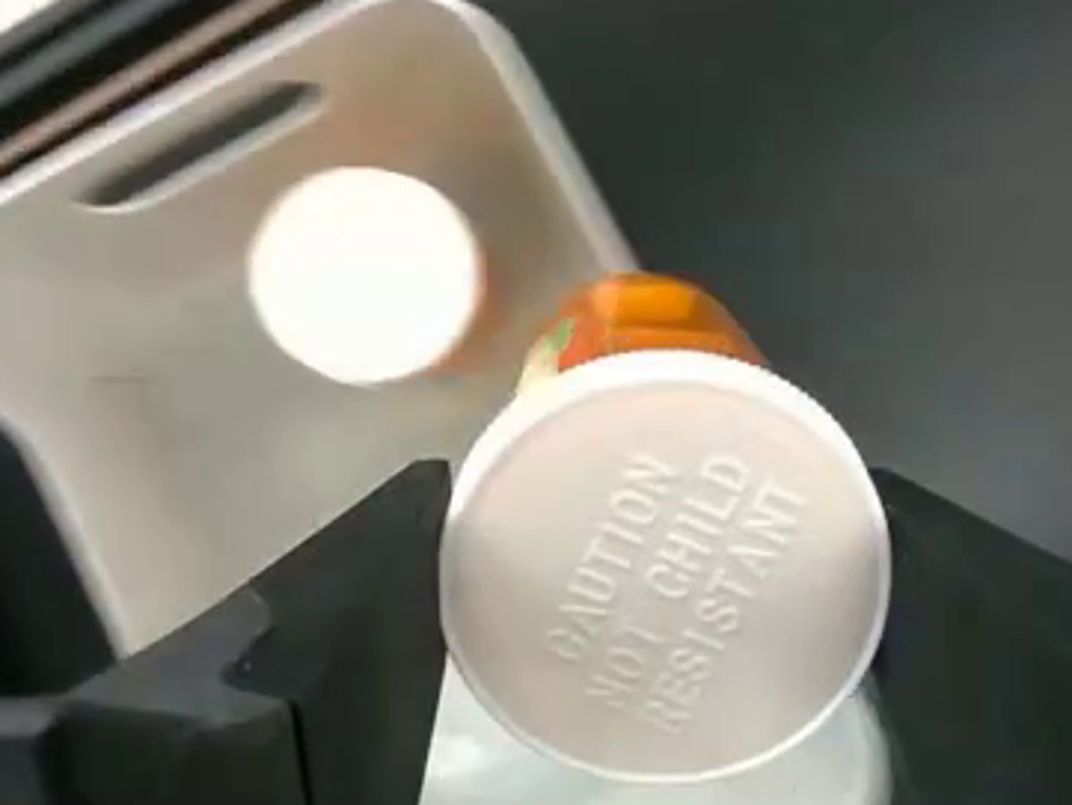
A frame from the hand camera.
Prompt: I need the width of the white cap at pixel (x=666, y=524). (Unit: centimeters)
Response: About 4.3 cm.

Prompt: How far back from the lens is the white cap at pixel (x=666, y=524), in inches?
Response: About 3.5 in.

